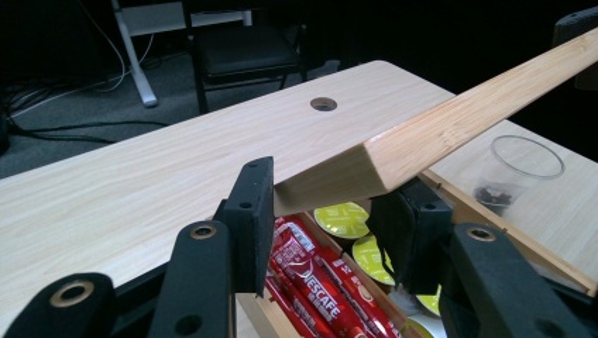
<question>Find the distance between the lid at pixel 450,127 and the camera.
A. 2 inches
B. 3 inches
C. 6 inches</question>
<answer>B.</answer>
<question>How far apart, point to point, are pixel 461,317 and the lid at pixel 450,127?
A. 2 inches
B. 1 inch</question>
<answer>A.</answer>
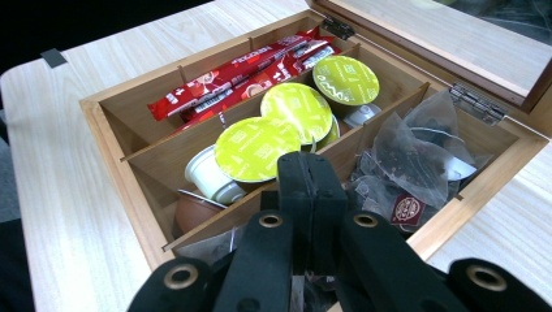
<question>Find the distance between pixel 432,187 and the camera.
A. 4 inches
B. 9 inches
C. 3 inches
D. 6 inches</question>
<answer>D.</answer>
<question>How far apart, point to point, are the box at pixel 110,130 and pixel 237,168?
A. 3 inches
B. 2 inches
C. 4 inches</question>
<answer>C.</answer>
